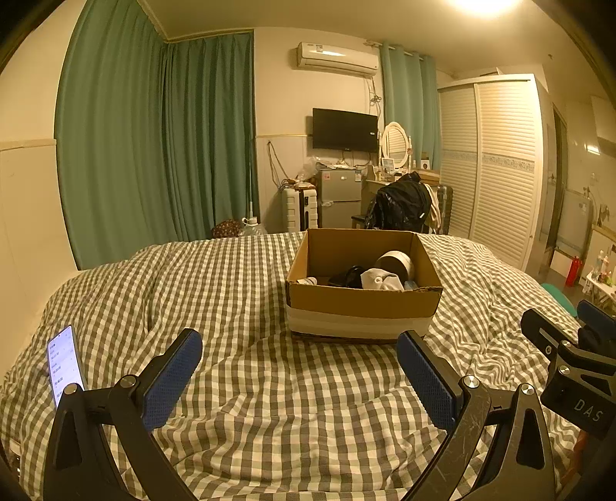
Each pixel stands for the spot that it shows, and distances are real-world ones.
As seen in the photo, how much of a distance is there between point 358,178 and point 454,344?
6.752 ft

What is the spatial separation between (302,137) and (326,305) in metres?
2.272

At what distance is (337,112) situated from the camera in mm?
2046

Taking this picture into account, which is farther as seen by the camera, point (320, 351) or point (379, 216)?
point (379, 216)

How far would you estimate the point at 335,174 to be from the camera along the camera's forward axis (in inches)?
79.51

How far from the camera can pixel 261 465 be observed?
0.160m

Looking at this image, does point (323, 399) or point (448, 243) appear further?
point (448, 243)

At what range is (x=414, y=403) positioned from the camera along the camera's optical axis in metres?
0.219

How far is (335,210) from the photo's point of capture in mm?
2129

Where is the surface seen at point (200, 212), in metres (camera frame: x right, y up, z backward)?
(-1.021, 0.537, -2.281)

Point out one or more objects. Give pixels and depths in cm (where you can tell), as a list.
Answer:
- suitcase (298, 210): 200.9 cm
- checked bed (238, 293): 46.6 cm
- lit phone (63, 367)
- tape roll (397, 263): 39.5 cm
- cardboard box (362, 304): 29.9 cm
- small fridge (339, 199): 210.4 cm

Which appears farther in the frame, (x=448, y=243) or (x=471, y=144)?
(x=471, y=144)

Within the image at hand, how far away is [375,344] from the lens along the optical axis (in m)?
0.334

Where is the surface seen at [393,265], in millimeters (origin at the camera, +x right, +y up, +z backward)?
(169, -2, -402)

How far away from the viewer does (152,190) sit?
64.89 inches

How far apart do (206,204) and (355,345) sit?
233.5cm

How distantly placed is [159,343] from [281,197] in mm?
2013

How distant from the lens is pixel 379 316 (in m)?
0.305
